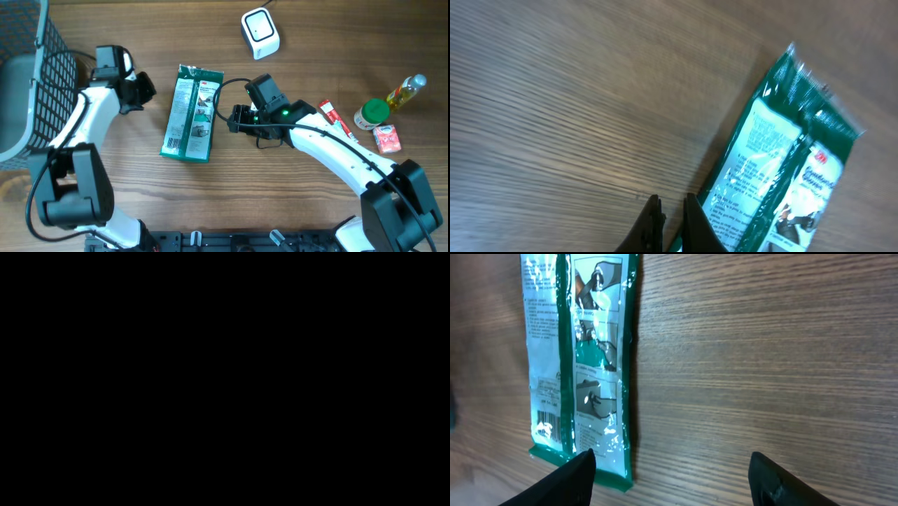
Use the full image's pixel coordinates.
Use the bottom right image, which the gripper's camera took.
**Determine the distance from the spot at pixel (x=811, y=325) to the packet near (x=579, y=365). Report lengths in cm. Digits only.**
18.2

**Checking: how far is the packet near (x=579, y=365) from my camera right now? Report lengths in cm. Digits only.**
20.5

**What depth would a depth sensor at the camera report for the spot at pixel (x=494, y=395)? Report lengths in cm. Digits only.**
31.4

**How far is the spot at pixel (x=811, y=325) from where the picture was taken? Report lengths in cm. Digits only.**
13.0

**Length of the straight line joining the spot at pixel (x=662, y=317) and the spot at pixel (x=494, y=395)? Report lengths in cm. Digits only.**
28.8

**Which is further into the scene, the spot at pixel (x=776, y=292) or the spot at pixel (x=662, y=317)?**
spot at pixel (x=662, y=317)

